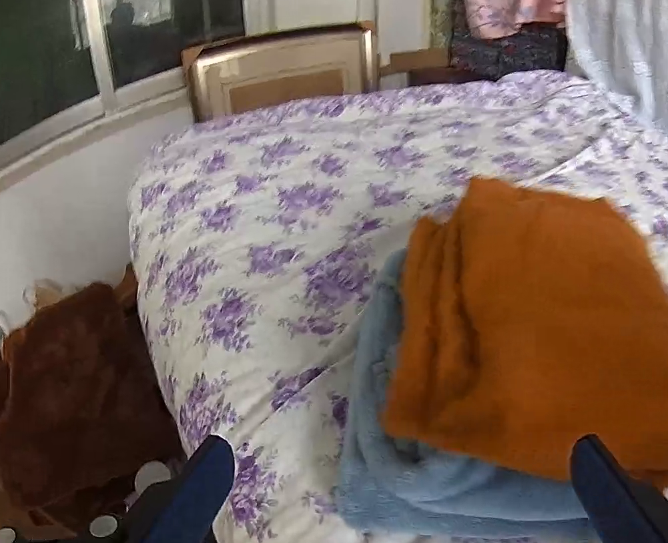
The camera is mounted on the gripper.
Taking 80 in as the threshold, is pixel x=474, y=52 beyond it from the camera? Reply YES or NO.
NO
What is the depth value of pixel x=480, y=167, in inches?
19.8 in, roughly.
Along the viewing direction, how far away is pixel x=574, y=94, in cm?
Roughly 74.2 cm from the viewpoint.
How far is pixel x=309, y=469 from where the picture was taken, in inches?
Looks like 8.5 in.
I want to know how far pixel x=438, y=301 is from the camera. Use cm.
Roughly 18.9 cm.
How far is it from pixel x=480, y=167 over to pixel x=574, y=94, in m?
0.492 m or so.
